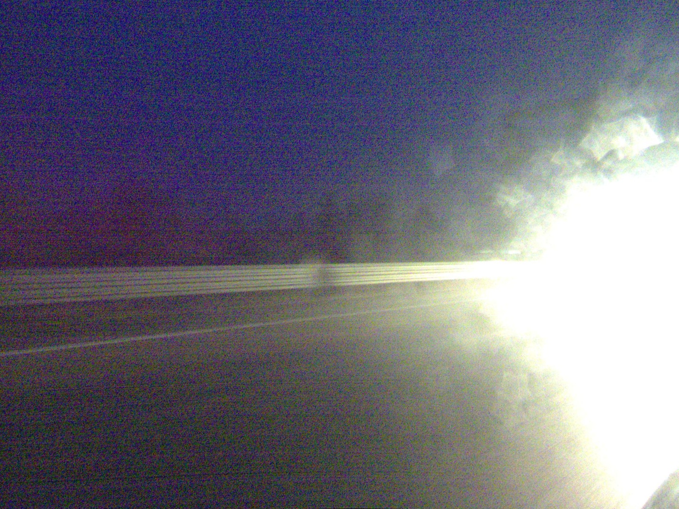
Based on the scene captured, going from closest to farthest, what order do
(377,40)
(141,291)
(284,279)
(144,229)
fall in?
(377,40) → (141,291) → (284,279) → (144,229)

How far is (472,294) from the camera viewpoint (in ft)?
48.0

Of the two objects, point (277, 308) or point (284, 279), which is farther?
point (284, 279)

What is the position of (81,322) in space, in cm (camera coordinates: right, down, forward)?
(-563, 143, 948)

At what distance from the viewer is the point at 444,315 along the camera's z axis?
9.72 metres

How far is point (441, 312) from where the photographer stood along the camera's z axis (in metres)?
10.4

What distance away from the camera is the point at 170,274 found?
36.0 ft

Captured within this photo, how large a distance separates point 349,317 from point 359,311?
2.86 feet

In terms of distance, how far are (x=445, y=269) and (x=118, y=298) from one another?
12.2m

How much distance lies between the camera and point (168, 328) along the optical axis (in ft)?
35.3

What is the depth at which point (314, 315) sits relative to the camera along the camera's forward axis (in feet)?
32.1

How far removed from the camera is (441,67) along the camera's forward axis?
1139 millimetres

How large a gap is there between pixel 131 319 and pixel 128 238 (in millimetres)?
70026

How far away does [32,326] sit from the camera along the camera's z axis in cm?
897

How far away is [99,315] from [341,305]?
5738mm

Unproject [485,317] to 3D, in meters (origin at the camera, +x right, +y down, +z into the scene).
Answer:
(3.35, 1.39, 9.48)

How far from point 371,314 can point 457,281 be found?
996cm

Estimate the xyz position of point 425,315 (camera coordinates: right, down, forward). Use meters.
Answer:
(2.03, 1.38, 9.86)

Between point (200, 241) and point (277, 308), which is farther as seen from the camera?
point (200, 241)

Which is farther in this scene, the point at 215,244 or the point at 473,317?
the point at 215,244

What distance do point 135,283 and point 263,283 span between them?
3.45 m

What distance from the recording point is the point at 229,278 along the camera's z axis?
11.9m

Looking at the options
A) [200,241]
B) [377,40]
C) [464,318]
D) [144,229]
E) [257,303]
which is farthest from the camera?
[144,229]
